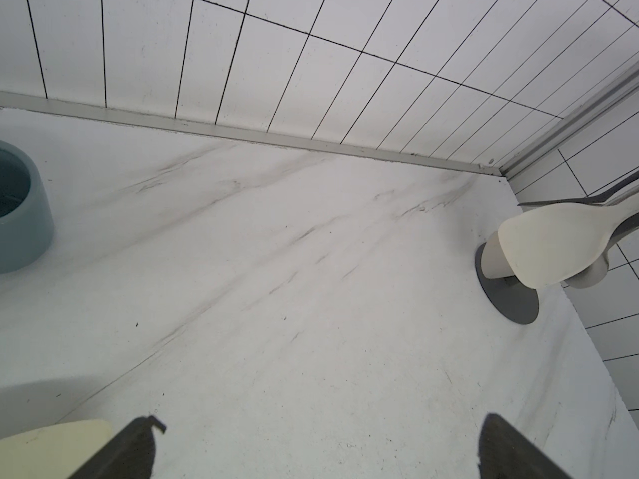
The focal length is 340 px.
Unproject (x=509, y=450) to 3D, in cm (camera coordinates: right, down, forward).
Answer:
(4.4, 4.7, 8.2)

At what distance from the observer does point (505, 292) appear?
56.4 centimetres

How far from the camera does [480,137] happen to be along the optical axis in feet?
2.237

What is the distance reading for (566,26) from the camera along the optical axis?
19.42 inches

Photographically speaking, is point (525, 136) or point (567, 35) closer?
point (567, 35)

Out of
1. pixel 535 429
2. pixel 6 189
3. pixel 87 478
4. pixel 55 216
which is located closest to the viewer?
pixel 87 478

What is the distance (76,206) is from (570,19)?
656 mm

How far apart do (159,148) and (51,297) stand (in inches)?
7.25

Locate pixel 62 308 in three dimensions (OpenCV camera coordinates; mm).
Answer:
(-213, 54, 269)

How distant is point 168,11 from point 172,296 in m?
0.262

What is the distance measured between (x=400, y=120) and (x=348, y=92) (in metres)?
0.127

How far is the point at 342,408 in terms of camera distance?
0.350 meters

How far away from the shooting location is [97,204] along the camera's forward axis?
12.57 inches

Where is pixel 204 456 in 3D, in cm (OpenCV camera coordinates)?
(-9.5, 16.8, 27.5)

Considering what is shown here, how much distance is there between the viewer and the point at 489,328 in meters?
0.516

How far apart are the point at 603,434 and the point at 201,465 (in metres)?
0.596

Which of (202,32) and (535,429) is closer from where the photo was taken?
(202,32)

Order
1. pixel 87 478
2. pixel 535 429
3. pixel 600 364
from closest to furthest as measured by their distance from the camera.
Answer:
pixel 87 478 → pixel 535 429 → pixel 600 364

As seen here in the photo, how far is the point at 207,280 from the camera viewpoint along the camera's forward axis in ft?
1.115

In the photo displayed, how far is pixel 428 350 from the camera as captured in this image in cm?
44.0

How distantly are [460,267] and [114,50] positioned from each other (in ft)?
1.742

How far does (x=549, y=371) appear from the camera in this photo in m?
0.538
